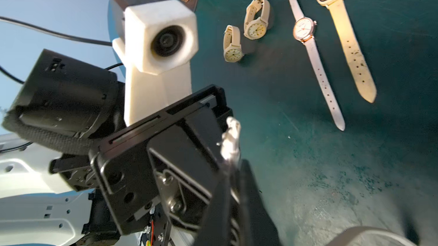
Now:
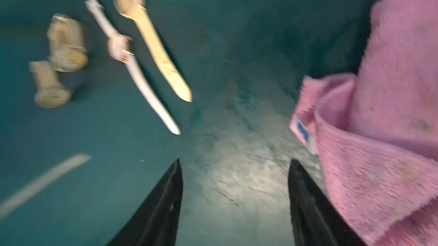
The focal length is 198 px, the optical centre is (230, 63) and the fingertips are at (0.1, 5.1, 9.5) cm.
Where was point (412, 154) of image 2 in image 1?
out of view
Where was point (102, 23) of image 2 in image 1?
[294, 7]
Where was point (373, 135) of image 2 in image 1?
out of view
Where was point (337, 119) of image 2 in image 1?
out of view
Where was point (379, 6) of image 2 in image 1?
out of view
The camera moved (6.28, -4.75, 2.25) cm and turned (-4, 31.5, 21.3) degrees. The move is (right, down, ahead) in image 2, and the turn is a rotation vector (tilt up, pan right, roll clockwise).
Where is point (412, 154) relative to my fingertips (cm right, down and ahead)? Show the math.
In image 1: out of view, so can't triangulate
Depth ≈ 10.9 cm
Right of the camera ≈ 10.1 cm
Down from the camera ≈ 4.7 cm
From the fingertips = (right, down, depth) - fingertips = (10.1, 4.7, 10.9) - (0.1, 5.1, 9.5) = (10.0, -0.4, 1.4) cm
Between the fingers? no
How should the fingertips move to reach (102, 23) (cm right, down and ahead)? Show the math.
In image 1: (294, 7)
Lens distortion: small
Without the rotation = (294, 7) rotated by (4, -31.5, -21.3) degrees = (156, -8)
Parallax in x = 156 - 102 = 54 px
Pixels from centre = 156 - 230 = -74 px
Depth = (focal length · move right - pixels from centre · move ahead) / parallax = (198 · 6.28 - (-74) · 2.25) / 54 = (1243.44 - (-166.5)) / 54 = 1409.94 / 54 = 26.1 cm
Right of the camera ≈ -17.0 cm
Down from the camera ≈ -4.9 cm
From the fingertips = (right, down, depth) - fingertips = (-17.0, -4.9, 26.1) - (0.1, 5.1, 9.5) = (-17.1, -10.0, 16.6) cm
Between the fingers? no
